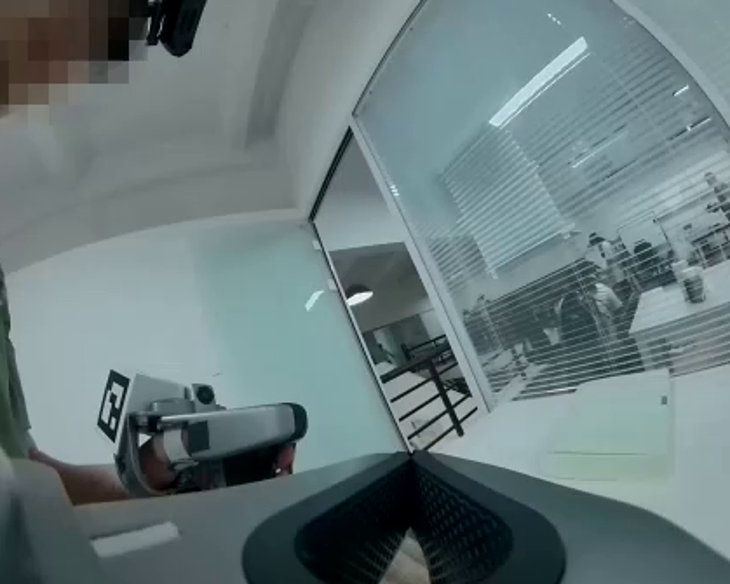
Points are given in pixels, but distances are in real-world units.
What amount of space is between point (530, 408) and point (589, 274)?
0.46 m

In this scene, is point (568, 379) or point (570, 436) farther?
point (568, 379)

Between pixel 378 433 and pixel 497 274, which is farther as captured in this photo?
pixel 378 433

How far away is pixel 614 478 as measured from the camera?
0.746ft

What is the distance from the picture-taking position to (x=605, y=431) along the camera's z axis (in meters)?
0.34

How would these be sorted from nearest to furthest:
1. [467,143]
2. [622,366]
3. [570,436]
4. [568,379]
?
[570,436], [622,366], [568,379], [467,143]

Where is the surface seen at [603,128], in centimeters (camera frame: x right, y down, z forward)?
(56.9, -44.4, 44.7)

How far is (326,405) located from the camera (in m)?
1.64

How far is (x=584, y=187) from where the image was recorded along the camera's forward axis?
1.749ft

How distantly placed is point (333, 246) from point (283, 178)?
70.0 centimetres

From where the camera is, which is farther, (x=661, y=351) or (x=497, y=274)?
(x=497, y=274)

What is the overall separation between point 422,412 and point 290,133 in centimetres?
266.0

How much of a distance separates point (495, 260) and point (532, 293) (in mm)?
170

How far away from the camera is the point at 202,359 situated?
1.52m

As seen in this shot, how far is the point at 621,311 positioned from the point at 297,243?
193.3 centimetres

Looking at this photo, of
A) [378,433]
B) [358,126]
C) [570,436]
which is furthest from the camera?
[378,433]

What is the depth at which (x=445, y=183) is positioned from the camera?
3.052ft

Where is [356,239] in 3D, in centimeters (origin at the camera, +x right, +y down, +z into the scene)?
(-7.9, -45.1, 228.6)

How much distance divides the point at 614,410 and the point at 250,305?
73.83 inches

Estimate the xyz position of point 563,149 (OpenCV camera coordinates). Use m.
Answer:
(0.518, -0.414, 0.555)

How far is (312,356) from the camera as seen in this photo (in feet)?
5.67

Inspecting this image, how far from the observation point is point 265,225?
76.61 inches

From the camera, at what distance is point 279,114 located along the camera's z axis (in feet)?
6.24
